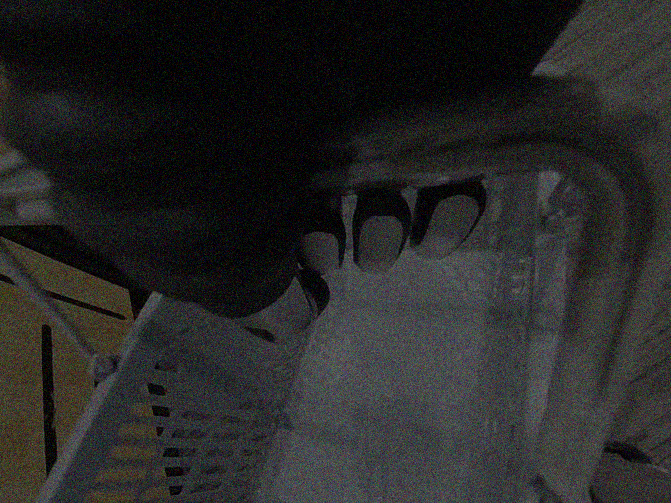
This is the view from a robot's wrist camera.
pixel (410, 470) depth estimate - 28.8 centimeters
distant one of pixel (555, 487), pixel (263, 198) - Pixel (555, 487)
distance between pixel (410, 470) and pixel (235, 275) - 30.4 centimeters
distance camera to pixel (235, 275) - 6.8 centimeters
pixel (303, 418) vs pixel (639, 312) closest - Pixel (639, 312)
